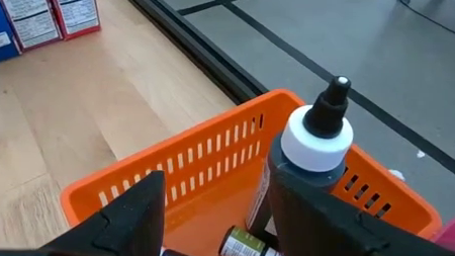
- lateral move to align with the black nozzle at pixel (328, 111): 0.044m right
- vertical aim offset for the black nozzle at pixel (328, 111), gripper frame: 0.018m up
